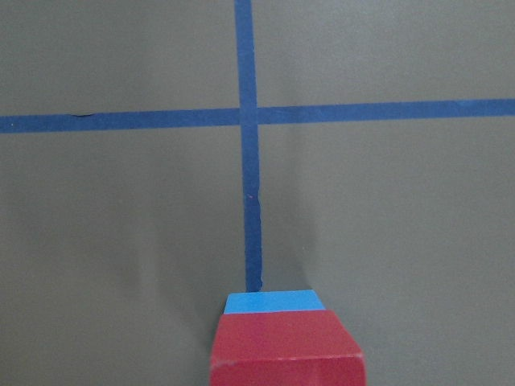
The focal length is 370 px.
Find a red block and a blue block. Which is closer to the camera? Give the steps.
Red block: pixel (286, 350), depth ≈ 13.0 cm
Blue block: pixel (273, 301), depth ≈ 19.7 cm
Depths: 13.0 < 19.7
Closer: red block
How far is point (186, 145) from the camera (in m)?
0.217
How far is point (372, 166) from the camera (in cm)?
21.9
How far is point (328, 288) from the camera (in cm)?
21.9
